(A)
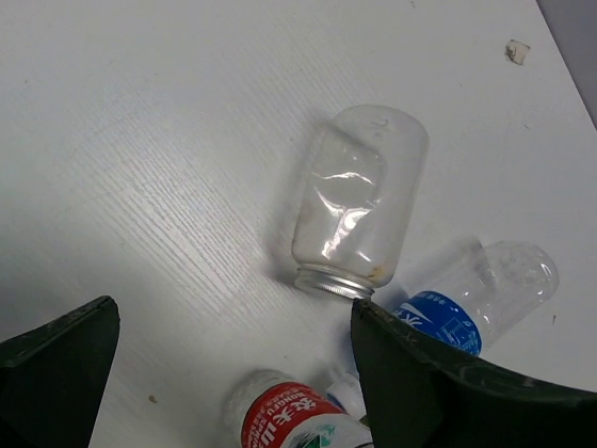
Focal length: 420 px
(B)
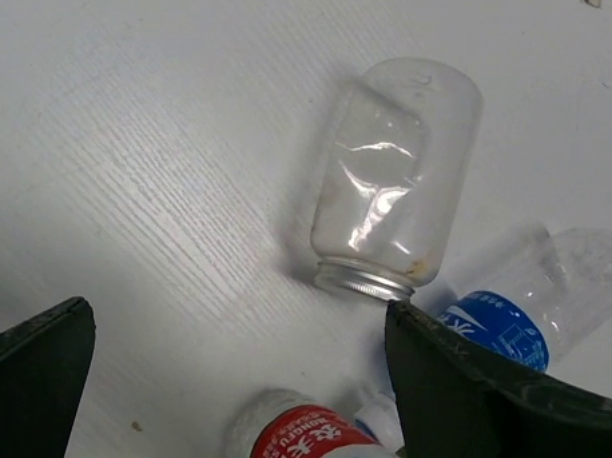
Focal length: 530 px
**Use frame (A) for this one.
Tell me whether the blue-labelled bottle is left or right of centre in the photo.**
Right.

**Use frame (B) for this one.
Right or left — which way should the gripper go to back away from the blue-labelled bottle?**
Left.

